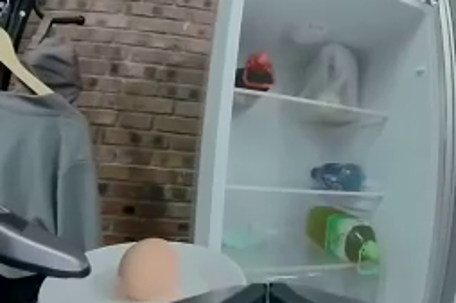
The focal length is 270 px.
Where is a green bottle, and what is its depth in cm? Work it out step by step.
Pixel: (342, 233)
Edge pixels: (335, 255), (357, 217)
Size in pixels = sqrt((357 - 335)**2 + (255 - 217)**2) = 44 px
True size ~ 10.4 cm
Depth = focal length * true size / size in pixels = 270 * 10.4 / 44 = 63.8 cm
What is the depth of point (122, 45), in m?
0.85
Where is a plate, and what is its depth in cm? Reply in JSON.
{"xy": [85, 300], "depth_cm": 15.1}
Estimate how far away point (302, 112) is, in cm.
80.0
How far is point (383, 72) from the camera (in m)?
0.67
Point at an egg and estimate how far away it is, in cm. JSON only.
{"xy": [149, 266], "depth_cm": 17.3}
